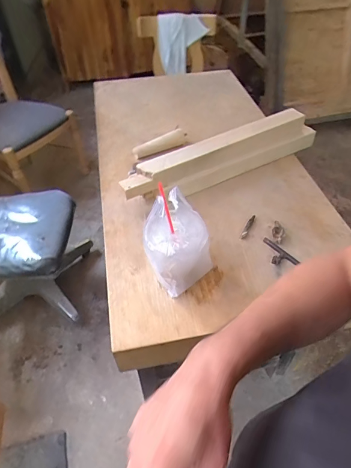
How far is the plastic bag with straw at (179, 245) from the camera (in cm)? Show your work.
Edge pixels: (157, 196), (201, 278)
Real span ≈ 18.3 cm
Span in pixels = √((201 - 157)² + (278 - 196)²) = 93 px
Focal length ≈ 340 px
Depth = focal length × real span / span in pixels = 340 × 18.3 / 93 = 66.9 cm
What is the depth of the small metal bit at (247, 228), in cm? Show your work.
Edge pixels: (254, 214), (242, 239)
Real span ≈ 6.7 cm
Span in pixels = √((254 - 242)² + (239 - 214)²) = 28 px
Depth = focal length × real span / span in pixels = 340 × 6.7 / 28 = 81.4 cm
